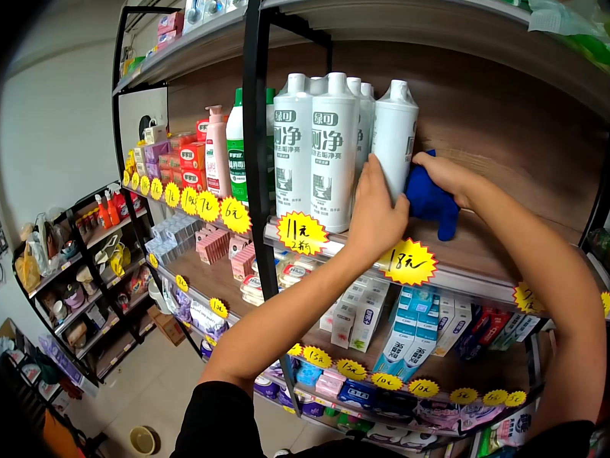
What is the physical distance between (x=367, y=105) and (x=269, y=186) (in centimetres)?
23.7

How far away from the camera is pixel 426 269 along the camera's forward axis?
32.9 cm

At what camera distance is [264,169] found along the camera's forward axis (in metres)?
0.41

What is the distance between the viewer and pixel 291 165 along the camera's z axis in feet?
1.25

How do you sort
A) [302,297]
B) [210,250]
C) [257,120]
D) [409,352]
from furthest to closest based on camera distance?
[210,250]
[409,352]
[257,120]
[302,297]

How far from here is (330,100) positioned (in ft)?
1.00

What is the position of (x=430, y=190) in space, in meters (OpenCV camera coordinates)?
(0.191, -0.059, 0.319)

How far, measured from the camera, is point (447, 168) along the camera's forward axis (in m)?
0.28

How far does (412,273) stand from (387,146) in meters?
0.21

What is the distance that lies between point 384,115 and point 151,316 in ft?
7.72

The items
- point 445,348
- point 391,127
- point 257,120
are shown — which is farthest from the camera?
point 445,348

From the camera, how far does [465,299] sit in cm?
52.5

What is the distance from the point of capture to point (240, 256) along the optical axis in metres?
0.89

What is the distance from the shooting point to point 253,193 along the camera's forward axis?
42.3cm

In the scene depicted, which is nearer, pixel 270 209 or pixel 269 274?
pixel 270 209

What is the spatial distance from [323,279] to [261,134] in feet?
0.85

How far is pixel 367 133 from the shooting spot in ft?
1.25

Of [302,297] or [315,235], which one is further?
[315,235]

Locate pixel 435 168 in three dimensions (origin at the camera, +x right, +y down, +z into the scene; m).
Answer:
(0.193, -0.091, 0.303)

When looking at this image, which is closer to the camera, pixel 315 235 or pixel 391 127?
pixel 391 127

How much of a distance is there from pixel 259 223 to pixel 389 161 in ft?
0.87

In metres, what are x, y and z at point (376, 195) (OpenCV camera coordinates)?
(0.098, -0.047, 0.308)

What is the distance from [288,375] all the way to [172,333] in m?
1.44
